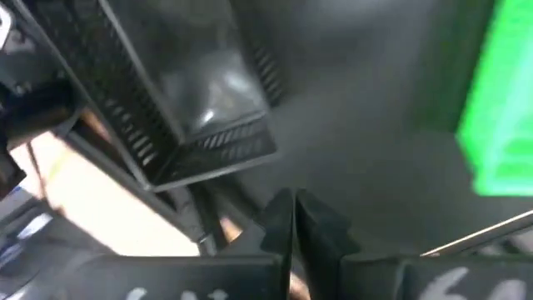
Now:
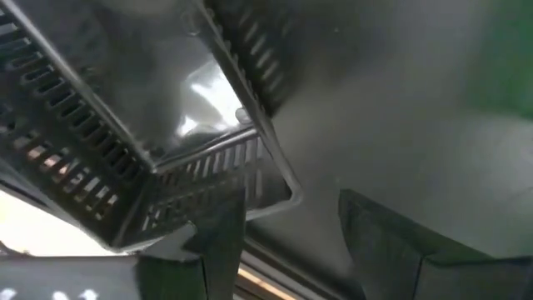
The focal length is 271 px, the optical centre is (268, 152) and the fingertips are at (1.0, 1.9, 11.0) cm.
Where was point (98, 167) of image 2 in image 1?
[148, 131]
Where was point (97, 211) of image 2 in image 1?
[144, 158]
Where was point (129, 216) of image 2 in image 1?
[163, 167]
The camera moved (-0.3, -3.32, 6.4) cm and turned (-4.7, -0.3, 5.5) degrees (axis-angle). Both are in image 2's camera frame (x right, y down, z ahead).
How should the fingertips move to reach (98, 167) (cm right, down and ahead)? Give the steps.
In image 1: (148, 131)
Lens distortion: small
With the camera's turn undone = (148, 131) rotated by (4.7, 0.3, -5.5) degrees = (146, 120)
Parallax in x = 146 - 98 = 48 px
Pixels from centre = 146 - 268 = -122 px
Depth = (focal length × move right - pixels from centre × move ahead) / parallax = (271 × (-0.3) - (-122) × 6.4) / 48 = (-81.3 - (-780.8)) / 48 = 699.5 / 48 = 14.6 cm
Right of the camera = (x - centre x) × depth / focal length = (98 - 268) × 14.6 / 271 = -9.2 cm
Down from the camera = (y - centre y) × depth / focal length = (167 - 152) × 14.6 / 271 = 0.8 cm
Offset = (right, down, depth) - fingertips = (-9.2, 0.8, 14.6) - (1.0, 1.9, 11.0) = (-10.2, -1.1, 3.6) cm
Between the fingers? no
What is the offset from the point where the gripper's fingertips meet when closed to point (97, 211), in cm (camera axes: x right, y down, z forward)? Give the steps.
In image 1: (144, 158)
Lens distortion: small
With the camera's turn undone = (144, 158) rotated by (4.7, 0.3, -5.5) degrees = (146, 148)
Parallax in y = 148 - 211 = -63 px
Pixels from centre = 148 - 152 = -4 px
Depth = (focal length × move down - pixels from centre × move ahead) / parallax = (271 × (-3.32) - (-4) × 6.4) / (-63) = (-899.72 - (-25.6)) / (-63) = -874.12 / (-63) = 13.9 cm
Right of the camera = (x - centre x) × depth / focal length = (97 - 268) × 13.9 / 271 = -8.8 cm
Down from the camera = (y - centre y) × depth / focal length = (211 - 152) × 13.9 / 271 = 3.0 cm
Offset = (right, down, depth) - fingertips = (-8.8, 3.0, 13.9) - (1.0, 1.9, 11.0) = (-9.8, 1.1, 2.9) cm
Between the fingers? no
